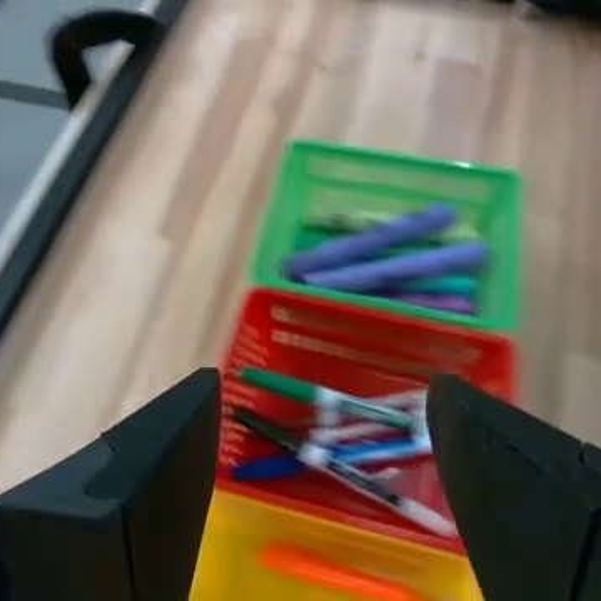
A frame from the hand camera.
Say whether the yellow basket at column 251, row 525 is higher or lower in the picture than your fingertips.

In the picture, the yellow basket at column 251, row 525 appears lower than the fingertips.

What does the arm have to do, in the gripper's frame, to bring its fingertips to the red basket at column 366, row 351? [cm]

In the end effector's own frame, reaching the red basket at column 366, row 351 takes a move of 3.8 centimetres right, 8.3 centimetres down and 20.2 centimetres forward.

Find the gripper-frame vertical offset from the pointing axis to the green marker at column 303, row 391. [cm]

The gripper's vertical error to the green marker at column 303, row 391, expressed in its own frame, is 9.1 centimetres down.

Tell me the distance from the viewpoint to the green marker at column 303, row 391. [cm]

Approximately 29.9 centimetres.

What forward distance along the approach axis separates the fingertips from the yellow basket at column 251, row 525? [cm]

Roughly 13.5 centimetres.

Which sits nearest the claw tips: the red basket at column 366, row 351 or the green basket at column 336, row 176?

It's the red basket that's closer.

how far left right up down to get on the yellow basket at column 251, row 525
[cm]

The offset is 2.9 centimetres left and 15.4 centimetres down.

